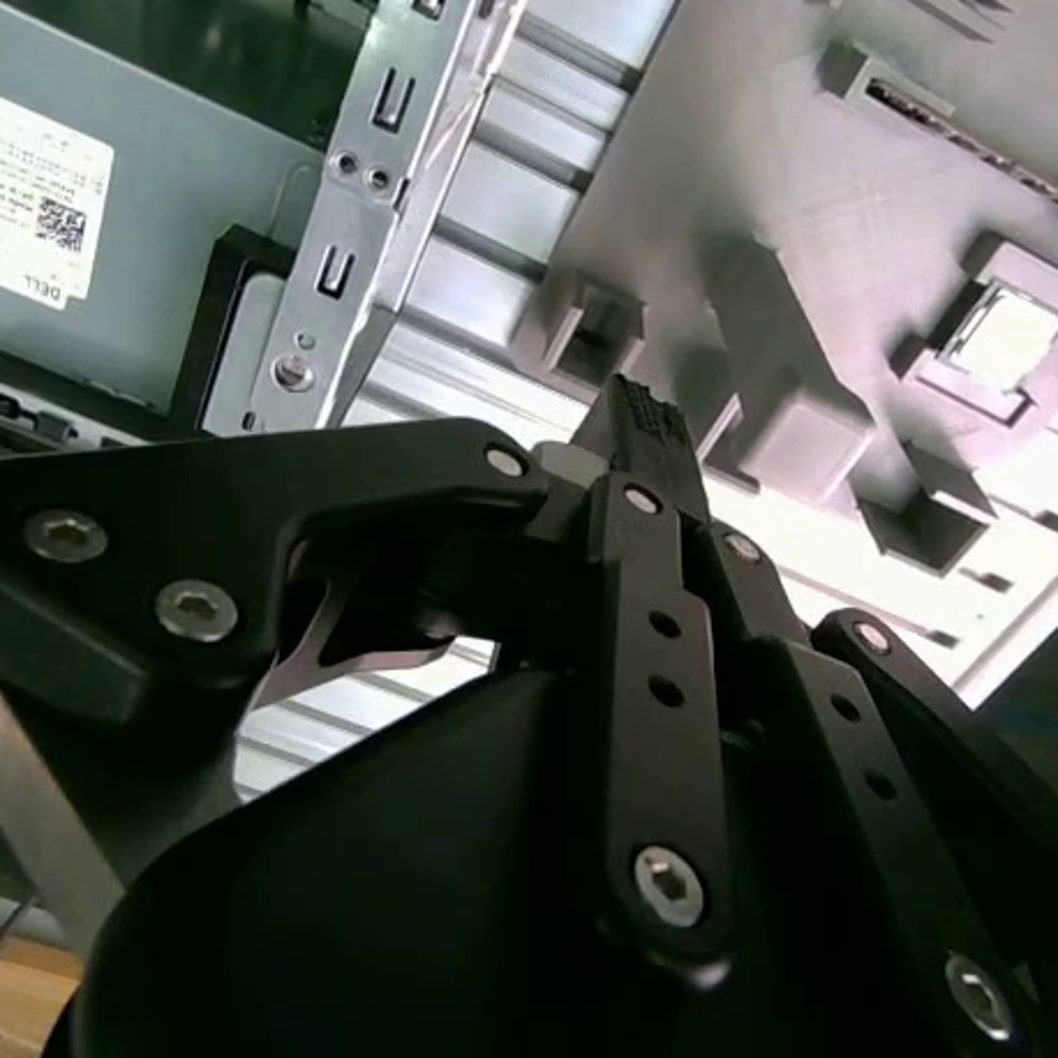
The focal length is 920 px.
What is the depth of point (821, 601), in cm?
45.4
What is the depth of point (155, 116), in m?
0.191
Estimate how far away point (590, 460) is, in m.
0.144
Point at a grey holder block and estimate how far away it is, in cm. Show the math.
Location: (948, 513)
Endpoints: (890, 555), (964, 470)
Size in pixels = sqrt((964 - 890)^2 + (555 - 470)^2) = 113 px
Physical size: about 4.9 cm
Depth = focal length * physical size / size in pixels = 920 * 4.9 / 113 = 39.9 cm
